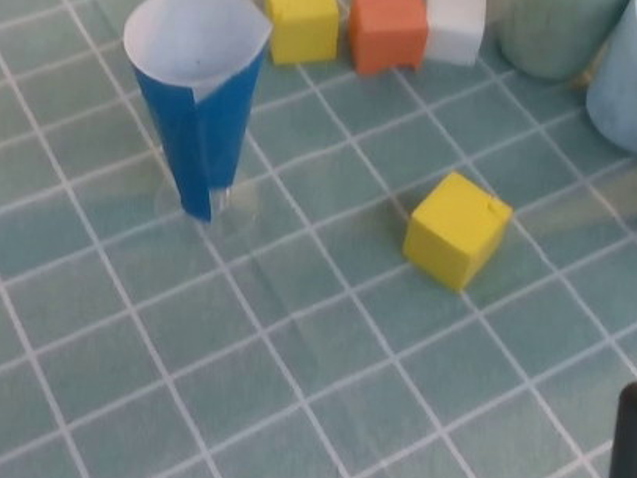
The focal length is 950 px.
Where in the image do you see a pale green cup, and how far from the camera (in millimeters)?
(549,24), 497 millimeters

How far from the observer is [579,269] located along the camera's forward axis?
1.574ft

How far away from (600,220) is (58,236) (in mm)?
275

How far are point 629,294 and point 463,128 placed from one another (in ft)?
0.41

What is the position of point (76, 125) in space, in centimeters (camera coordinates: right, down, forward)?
(-13.0, -6.1, 51.3)

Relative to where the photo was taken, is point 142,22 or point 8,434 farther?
point 8,434

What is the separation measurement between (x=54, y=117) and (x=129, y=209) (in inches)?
2.93

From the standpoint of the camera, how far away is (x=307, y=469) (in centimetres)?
41.9

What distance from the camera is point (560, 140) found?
52.2 centimetres

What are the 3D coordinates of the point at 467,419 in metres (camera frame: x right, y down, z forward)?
(0.067, 0.081, 0.435)

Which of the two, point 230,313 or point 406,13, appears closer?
point 230,313

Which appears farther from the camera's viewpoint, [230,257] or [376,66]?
[376,66]

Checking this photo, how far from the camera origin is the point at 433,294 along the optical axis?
0.47 metres

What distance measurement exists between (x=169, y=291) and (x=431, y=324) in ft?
0.42

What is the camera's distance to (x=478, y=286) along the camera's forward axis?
0.47 metres

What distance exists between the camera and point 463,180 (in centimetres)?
45.7

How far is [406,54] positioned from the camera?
52.6 cm

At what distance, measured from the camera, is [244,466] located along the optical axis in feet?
1.37
